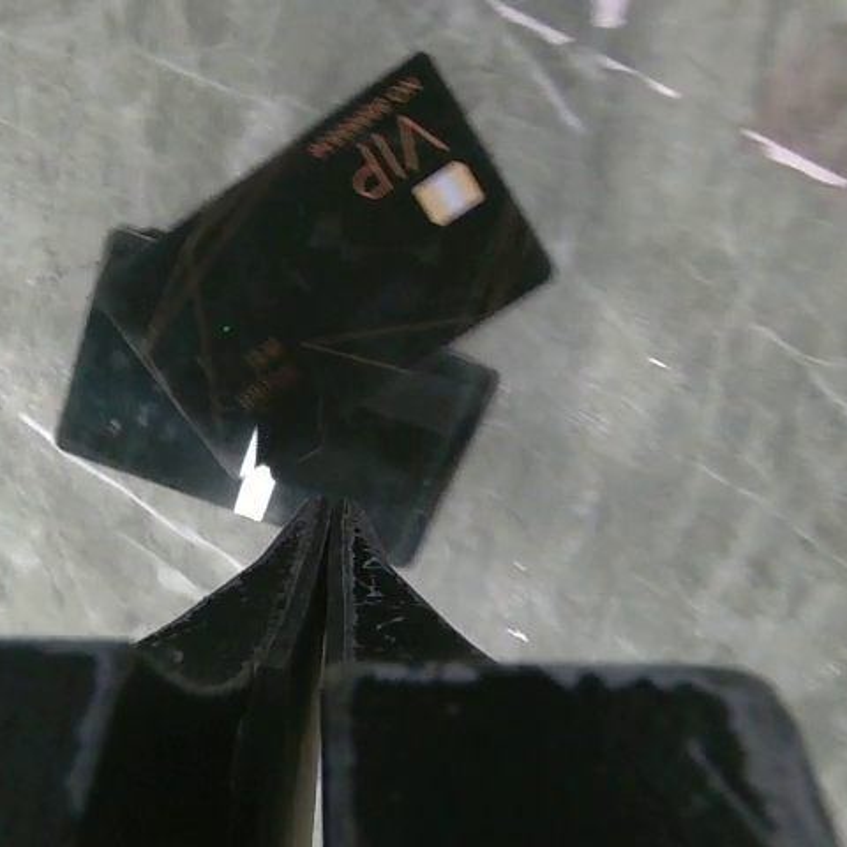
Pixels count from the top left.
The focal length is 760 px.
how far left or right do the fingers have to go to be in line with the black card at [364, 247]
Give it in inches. right: 0.2
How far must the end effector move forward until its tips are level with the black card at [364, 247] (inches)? 2.0
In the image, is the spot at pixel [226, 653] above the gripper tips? no
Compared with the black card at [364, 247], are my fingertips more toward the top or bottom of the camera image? bottom
